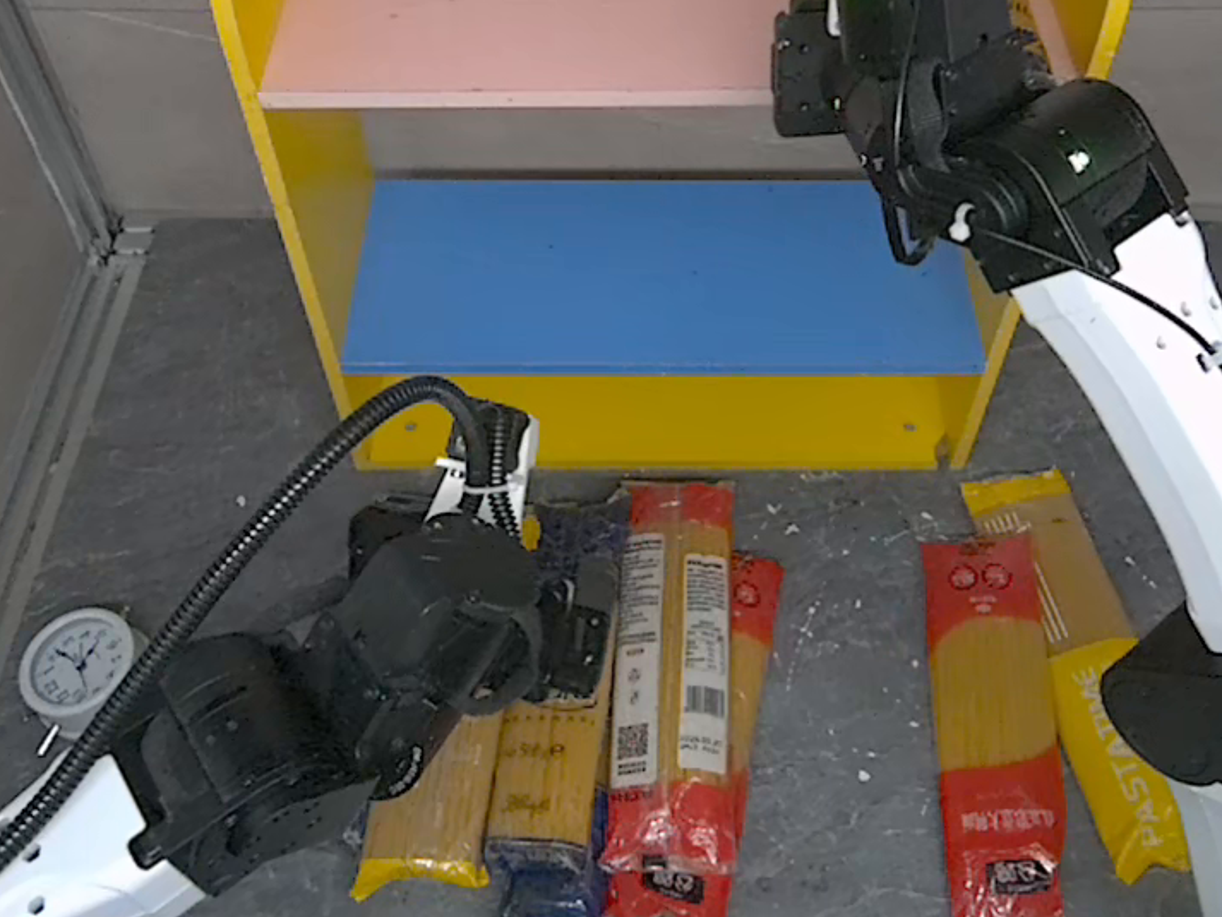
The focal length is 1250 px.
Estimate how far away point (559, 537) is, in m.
0.951
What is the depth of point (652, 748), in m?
0.837
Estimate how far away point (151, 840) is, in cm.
44.2
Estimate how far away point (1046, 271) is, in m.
0.497
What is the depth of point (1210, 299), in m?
0.503
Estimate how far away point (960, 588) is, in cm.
94.5
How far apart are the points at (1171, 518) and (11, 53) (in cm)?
99.4
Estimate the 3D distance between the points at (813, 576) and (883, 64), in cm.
55.4
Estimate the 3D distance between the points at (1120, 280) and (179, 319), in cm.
91.3
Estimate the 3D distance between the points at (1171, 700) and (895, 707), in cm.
38.8
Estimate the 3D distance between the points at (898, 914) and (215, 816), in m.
0.539
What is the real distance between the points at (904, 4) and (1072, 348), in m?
0.158
